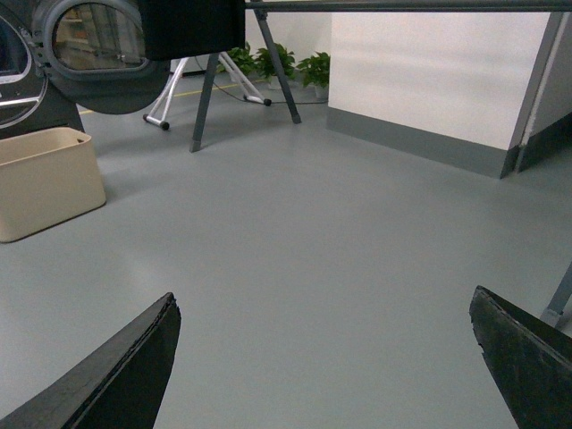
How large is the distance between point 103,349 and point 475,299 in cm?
9.3

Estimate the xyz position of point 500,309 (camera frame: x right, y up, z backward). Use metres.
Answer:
(0.053, -0.022, -0.087)

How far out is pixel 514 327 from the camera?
0.267ft

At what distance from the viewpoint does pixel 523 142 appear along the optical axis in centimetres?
139.3

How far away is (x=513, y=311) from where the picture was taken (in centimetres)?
8.6

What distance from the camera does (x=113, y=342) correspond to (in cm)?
7.5

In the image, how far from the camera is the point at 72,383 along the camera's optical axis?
0.222 feet

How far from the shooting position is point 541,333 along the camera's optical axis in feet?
0.26

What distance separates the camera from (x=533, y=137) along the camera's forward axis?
55.31 inches

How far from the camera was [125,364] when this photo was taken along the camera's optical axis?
0.237 ft

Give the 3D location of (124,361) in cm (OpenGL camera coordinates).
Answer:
(-3.3, -2.9, -7.2)

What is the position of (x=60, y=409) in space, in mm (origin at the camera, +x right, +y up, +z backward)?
(-39, -33, -61)

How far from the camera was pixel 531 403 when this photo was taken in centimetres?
7.8
